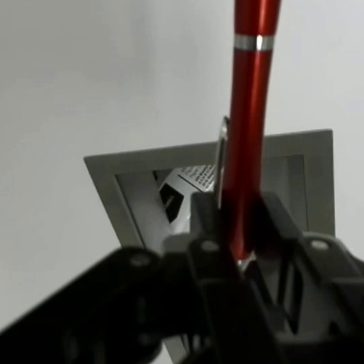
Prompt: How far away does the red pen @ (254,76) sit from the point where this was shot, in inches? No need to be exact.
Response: 6 in

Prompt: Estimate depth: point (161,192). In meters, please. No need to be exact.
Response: 0.38 m

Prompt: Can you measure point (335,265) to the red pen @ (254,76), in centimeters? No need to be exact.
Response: 6 cm

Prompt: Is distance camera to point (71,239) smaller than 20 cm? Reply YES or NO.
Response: NO

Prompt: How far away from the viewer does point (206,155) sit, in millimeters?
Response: 333 mm

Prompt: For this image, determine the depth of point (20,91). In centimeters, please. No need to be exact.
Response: 31 cm

